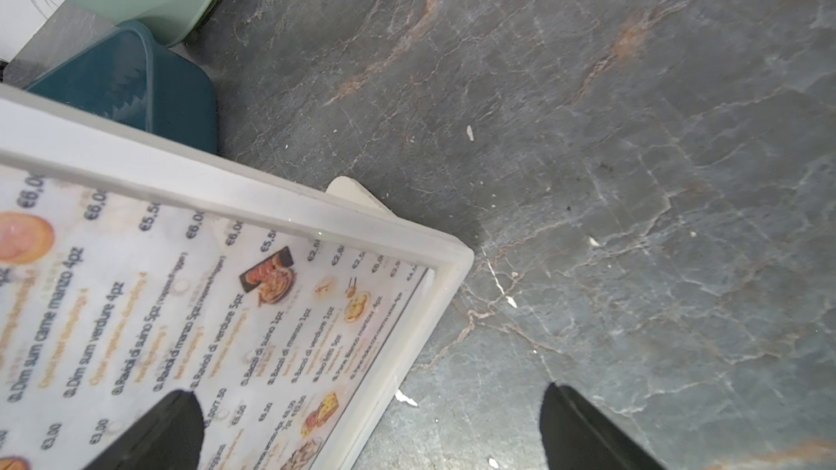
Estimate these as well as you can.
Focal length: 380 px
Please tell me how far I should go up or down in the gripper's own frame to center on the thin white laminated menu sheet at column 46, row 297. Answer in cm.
2.0 cm up

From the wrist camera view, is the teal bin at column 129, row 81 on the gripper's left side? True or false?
true

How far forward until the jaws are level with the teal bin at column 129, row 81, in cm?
31.6 cm

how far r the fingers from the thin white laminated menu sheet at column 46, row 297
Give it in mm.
90 mm

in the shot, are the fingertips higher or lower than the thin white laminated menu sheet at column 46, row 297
lower

